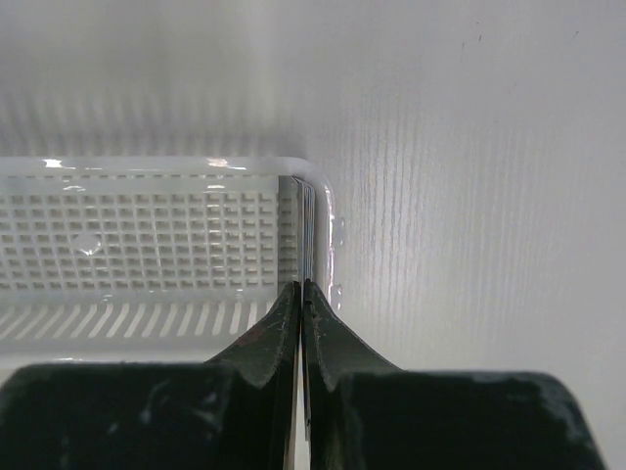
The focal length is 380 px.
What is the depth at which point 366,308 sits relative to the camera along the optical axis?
0.805 feet

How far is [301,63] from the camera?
7.68 inches

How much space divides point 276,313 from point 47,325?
19.2 centimetres

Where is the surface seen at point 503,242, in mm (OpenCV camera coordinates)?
(117, 2, 235)

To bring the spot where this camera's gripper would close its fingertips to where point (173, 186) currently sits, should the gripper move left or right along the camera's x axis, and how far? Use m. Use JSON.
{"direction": "left", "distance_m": 0.071}

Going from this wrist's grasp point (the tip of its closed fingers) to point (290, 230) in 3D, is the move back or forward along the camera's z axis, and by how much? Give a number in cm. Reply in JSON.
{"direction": "forward", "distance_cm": 6.9}

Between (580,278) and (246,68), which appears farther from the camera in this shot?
(580,278)

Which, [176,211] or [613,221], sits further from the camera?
[613,221]

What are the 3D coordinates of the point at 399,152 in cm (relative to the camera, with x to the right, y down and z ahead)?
(4.8, -4.8, 21.3)

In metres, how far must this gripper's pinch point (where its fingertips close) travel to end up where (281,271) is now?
0.080

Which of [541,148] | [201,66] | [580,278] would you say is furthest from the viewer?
[580,278]

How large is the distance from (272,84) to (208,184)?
0.062m

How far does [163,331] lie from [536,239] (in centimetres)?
23.5

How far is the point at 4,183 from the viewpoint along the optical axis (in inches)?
7.96

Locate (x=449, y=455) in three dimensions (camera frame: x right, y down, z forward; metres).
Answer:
(0.010, 0.016, 0.029)

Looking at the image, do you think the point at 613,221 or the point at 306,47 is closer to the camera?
the point at 306,47

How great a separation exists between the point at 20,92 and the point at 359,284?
0.689 ft

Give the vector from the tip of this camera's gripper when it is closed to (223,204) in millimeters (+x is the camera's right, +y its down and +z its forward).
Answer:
(-45, -39, 60)

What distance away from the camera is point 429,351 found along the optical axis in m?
0.259

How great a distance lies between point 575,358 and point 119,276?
1.014 ft

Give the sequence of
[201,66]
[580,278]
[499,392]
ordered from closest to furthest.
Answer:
[499,392], [201,66], [580,278]

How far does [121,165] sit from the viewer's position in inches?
7.99

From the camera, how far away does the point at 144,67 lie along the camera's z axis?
7.53 inches

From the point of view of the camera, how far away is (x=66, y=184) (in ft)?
0.662

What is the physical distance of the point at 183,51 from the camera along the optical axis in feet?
0.624

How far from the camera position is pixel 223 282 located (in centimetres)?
22.9

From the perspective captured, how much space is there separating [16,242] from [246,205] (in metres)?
0.131
